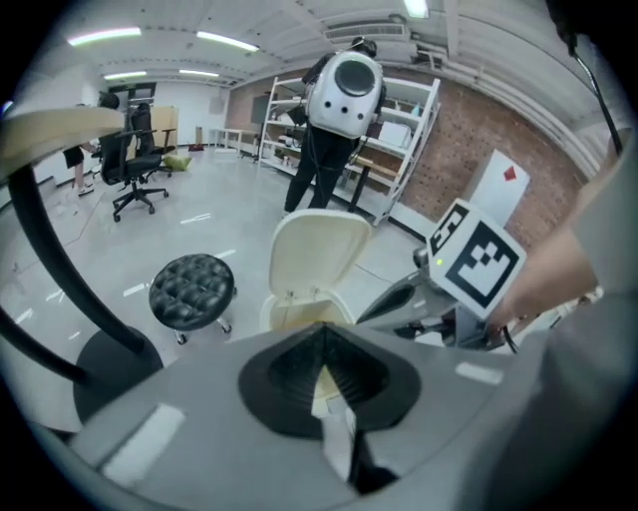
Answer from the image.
is the surface at column 210, row 280 closer than 0.2 metres to the camera
Answer:
No.
Calculate the distance from the surface at column 409, row 205 to the surface at column 369, row 285. Answer in m.
Answer:
1.672 metres.
Does the surface at column 270, row 187 lie farther from the camera than the surface at column 369, row 285?
Answer:
Yes.
